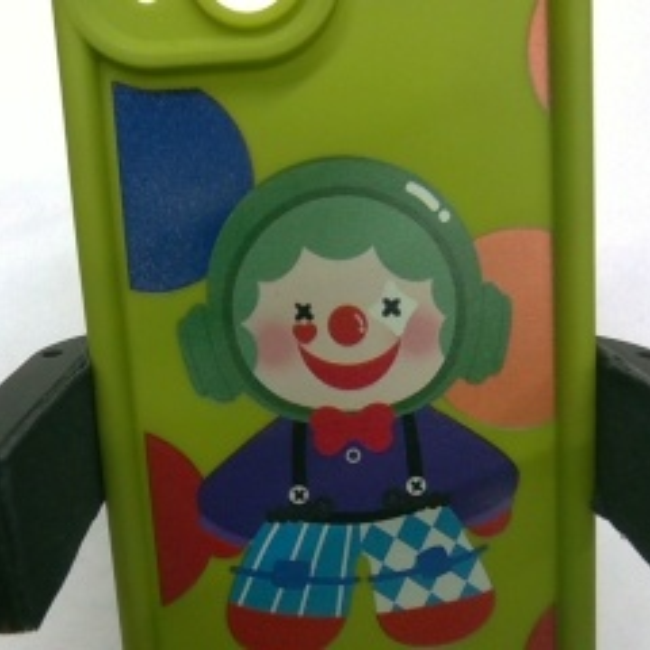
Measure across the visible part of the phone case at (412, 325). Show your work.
Physical size ≈ 6.9 cm
Edges: (88, 325), (591, 325)
Size in pixels = 591 − 88 = 503 px
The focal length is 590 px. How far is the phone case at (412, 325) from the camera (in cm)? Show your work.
Depth = focal length × physical size / size in pixels = 590 × 6.9 / 503 = 8.1 cm
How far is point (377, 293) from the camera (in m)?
0.079
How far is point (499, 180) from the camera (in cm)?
7.8
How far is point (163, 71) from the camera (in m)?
0.075
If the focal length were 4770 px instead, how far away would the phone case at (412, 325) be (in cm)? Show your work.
Depth = focal length × physical size / size in pixels = 4770 × 6.9 / 503 = 65.4 cm
